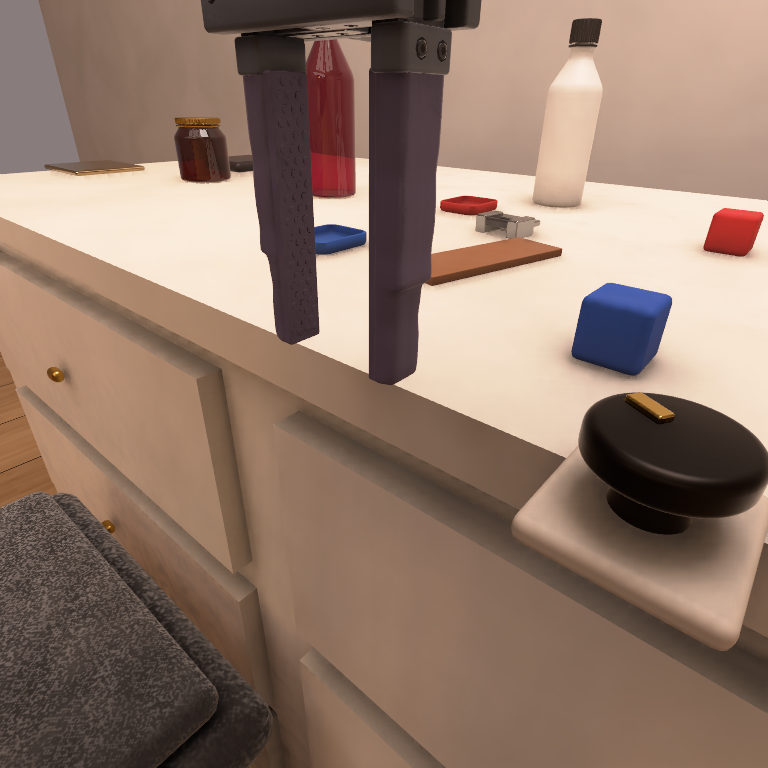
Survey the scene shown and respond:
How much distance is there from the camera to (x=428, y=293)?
0.355 m

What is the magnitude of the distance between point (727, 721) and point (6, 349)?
0.943m

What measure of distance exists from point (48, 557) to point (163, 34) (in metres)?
2.101

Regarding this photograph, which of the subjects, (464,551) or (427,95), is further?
(464,551)

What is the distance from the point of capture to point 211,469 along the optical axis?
420 mm

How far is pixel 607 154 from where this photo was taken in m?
1.076

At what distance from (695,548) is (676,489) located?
30 mm

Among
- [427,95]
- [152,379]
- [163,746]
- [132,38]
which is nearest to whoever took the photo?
[427,95]

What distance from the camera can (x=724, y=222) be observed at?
0.448 metres

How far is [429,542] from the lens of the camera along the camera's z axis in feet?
0.865

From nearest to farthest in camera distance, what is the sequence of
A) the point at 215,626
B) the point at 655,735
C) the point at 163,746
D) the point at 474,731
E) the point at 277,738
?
the point at 655,735 → the point at 474,731 → the point at 163,746 → the point at 215,626 → the point at 277,738

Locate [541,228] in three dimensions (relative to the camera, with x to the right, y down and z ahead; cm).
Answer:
(16.9, -16.6, 54.3)

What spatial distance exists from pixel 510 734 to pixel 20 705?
1.158 feet

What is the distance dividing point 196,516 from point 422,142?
437 millimetres

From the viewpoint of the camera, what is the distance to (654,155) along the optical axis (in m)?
1.022

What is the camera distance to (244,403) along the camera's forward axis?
0.387 metres

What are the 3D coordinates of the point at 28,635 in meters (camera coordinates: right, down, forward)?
(-0.296, 0.209, 0.422)

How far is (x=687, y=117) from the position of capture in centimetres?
96.5

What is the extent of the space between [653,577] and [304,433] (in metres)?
0.221

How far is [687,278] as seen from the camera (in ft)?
1.291

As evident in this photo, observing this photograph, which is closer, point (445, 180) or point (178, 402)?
point (178, 402)

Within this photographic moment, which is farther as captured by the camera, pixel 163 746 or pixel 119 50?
pixel 119 50

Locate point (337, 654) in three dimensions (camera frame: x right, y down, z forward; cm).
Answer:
(-3.6, 20.8, 39.1)
